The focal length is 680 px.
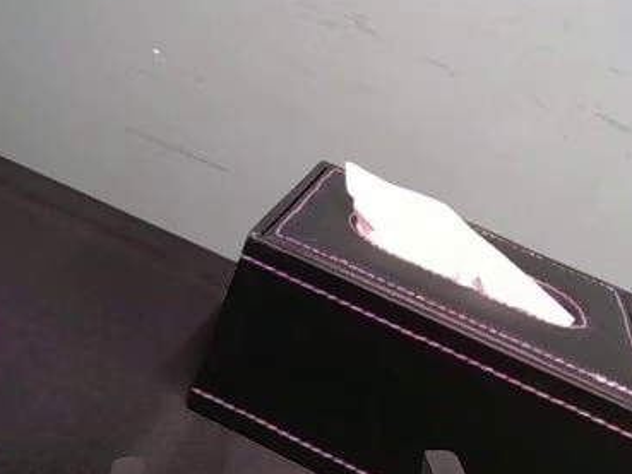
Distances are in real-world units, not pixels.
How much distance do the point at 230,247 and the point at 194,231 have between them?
0.04 m

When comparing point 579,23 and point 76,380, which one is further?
point 579,23

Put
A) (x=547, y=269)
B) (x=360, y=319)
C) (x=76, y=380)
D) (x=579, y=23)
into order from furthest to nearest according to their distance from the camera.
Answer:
(x=579, y=23), (x=547, y=269), (x=76, y=380), (x=360, y=319)

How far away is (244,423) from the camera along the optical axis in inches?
11.87

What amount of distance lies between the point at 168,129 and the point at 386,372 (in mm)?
495

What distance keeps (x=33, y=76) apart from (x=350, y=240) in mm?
562

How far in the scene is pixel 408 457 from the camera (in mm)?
285

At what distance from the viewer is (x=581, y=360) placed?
10.95 inches

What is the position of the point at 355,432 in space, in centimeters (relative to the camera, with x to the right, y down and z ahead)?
(1.6, 8.3, 28.7)

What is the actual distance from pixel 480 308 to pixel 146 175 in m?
0.52

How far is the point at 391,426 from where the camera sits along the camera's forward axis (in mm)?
282

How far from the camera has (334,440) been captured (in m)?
0.29

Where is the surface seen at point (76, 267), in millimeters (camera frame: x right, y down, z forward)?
(-137, 18, 372)

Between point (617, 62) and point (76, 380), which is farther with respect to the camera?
point (617, 62)

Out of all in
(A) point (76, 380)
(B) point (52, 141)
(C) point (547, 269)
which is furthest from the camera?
(B) point (52, 141)

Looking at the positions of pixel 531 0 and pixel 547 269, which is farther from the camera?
pixel 531 0

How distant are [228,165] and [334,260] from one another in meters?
0.45

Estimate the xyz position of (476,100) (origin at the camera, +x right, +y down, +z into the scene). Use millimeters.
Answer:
(141, -121, 622)

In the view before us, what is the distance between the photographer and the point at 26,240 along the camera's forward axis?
378mm

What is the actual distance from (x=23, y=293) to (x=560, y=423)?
0.26 metres

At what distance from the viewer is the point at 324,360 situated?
0.28 meters

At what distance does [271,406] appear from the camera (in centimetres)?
29.4

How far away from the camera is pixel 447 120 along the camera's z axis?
0.63 meters
